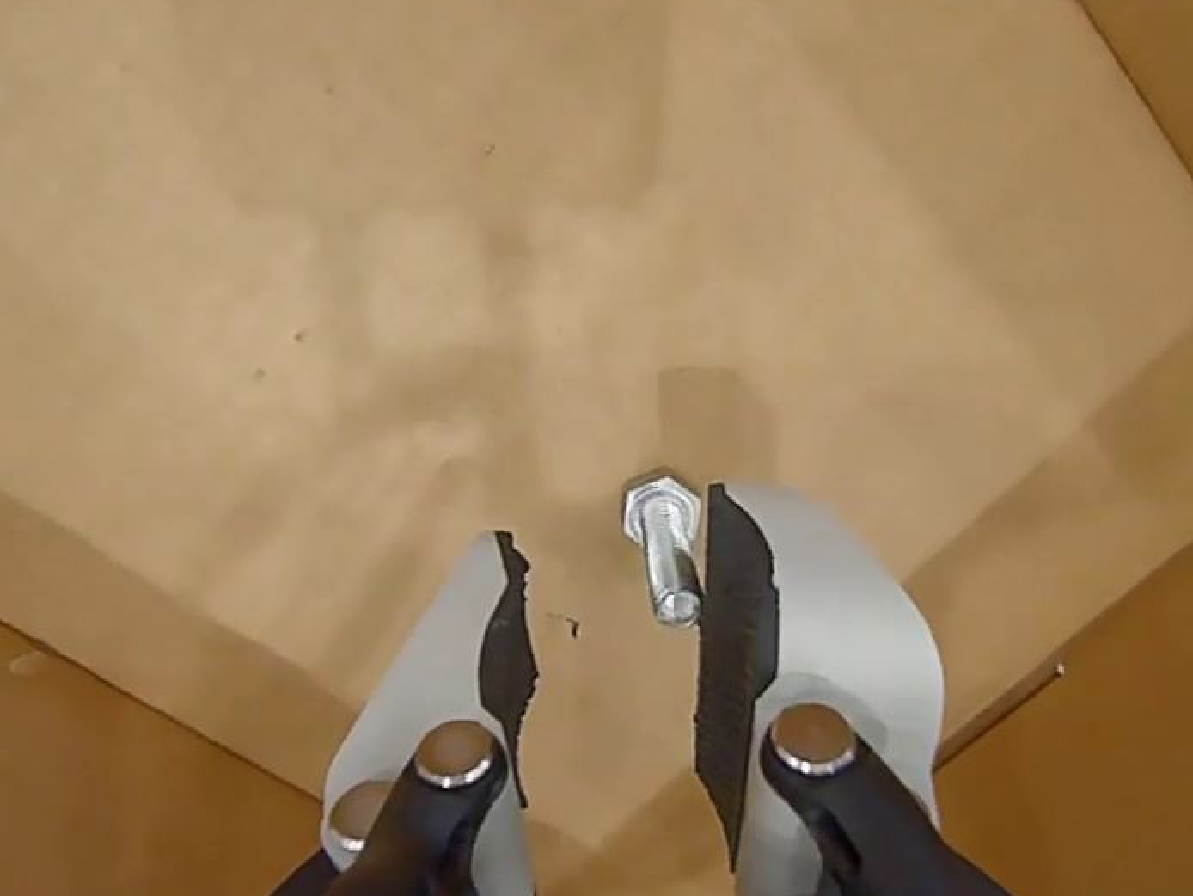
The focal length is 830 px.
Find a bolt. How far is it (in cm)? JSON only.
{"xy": [666, 558], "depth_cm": 14.0}
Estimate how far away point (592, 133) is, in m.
0.127
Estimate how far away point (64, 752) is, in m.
0.145
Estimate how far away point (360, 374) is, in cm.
14.1
